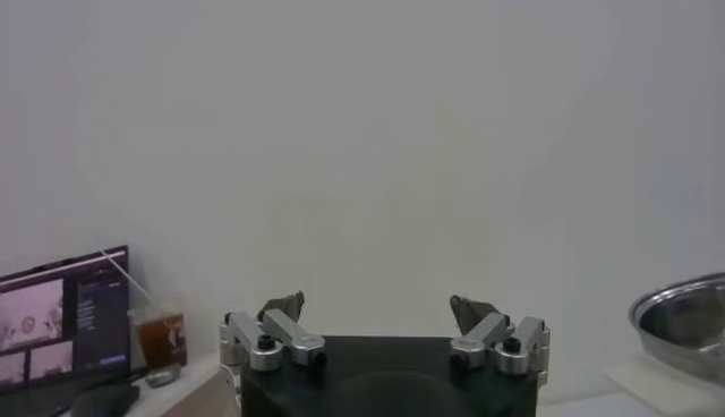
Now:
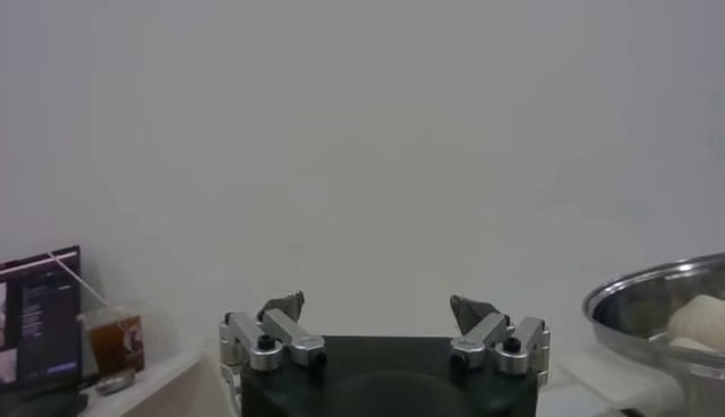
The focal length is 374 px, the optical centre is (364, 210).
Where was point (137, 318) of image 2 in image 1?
[180, 316]
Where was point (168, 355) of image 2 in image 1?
[208, 351]
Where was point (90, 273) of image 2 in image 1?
[137, 272]
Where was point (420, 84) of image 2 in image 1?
[455, 88]
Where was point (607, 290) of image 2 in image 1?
[655, 298]
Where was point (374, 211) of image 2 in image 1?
[408, 214]
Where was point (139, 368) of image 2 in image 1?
[183, 363]
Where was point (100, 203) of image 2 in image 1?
[146, 205]
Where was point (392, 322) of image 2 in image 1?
[426, 325]
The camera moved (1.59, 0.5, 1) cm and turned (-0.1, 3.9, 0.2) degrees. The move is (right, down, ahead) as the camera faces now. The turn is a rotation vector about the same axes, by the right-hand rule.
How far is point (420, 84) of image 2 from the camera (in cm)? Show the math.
Match in image 1: (455, 88)
Lens distortion: small
Corrected for the turn = (455, 88) rotated by (0.1, -3.9, -0.2) degrees = (428, 89)
Disparity in x = 428 - 420 = 8 px, too small to triangulate
Depth by eye ≈ 66.2 cm
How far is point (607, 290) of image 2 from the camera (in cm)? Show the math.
Match in image 1: (655, 298)
Lens distortion: small
Corrected for the turn = (655, 298) rotated by (0.1, -3.9, -0.2) degrees = (616, 292)
Disparity in x = 616 - 607 = 9 px, too small to triangulate
Depth by eye ≈ 41.2 cm
